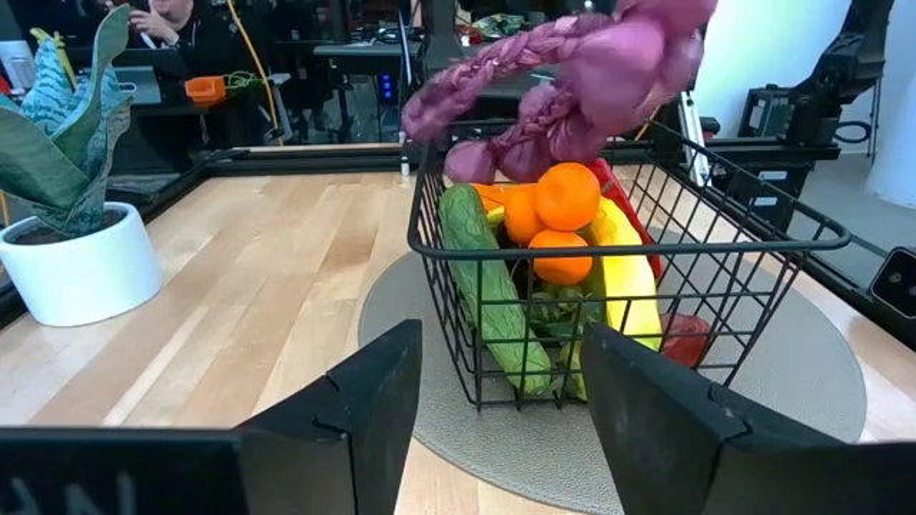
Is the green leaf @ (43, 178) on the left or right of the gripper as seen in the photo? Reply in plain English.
To bring the tool in line with the green leaf @ (43, 178), nudge it left.
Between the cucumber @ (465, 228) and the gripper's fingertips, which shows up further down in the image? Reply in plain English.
In the image, the gripper's fingertips appear further down.
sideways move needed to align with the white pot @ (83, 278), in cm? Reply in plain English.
Laterally, the white pot @ (83, 278) lies away from the gripper tips by 31 cm left.
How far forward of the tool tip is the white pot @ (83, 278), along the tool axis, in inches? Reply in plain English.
Moving straight along its axis, the tool tip reaches the level of the white pot @ (83, 278) after 10 in.
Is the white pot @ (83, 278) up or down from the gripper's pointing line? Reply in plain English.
In the tool frame, pointing straight at the white pot @ (83, 278) requires the gripper to move down.
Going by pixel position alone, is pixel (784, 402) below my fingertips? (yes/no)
Yes.
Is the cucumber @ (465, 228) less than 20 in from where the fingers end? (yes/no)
Yes.
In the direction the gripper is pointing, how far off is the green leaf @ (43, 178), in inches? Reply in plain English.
The fingertips would come level with the green leaf @ (43, 178) after a forward move of 9 in.
